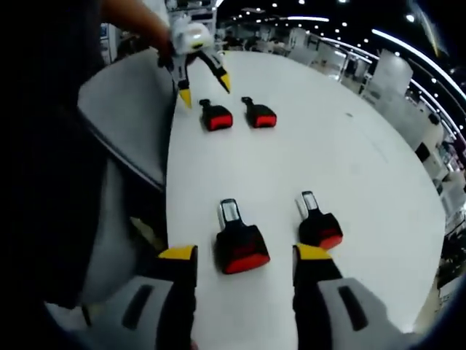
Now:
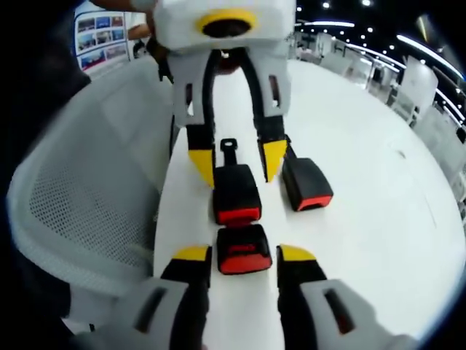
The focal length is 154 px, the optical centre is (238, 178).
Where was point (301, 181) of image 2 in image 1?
[256, 111]
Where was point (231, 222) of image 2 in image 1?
[216, 128]
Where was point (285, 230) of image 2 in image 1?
[249, 136]
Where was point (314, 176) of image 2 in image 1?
[265, 109]
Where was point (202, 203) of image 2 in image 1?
[196, 127]
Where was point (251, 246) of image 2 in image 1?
moved
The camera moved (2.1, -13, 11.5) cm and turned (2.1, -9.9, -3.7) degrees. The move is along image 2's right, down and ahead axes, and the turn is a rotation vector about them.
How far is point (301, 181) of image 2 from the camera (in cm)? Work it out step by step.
Same point in image 1: (256, 111)
Lens distortion: too large to triangulate
Estimated depth ≈ 18.0 cm
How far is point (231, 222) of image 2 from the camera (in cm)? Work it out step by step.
Same point in image 1: (216, 128)
Lens distortion: small
Without the rotation = (216, 128) rotated by (-2.1, 9.9, 3.7) degrees = (246, 134)
Shift in y = 134 - 222 = -88 px
Pixels from centre = 134 - 178 = -44 px
Depth = (focal length · move down - pixels from centre · move ahead) / shift = (154 · (-13) - (-44) · 11.5) / (-88) = (-2002 - (-506)) / (-88) = -1496 / (-88) = 17.0 cm
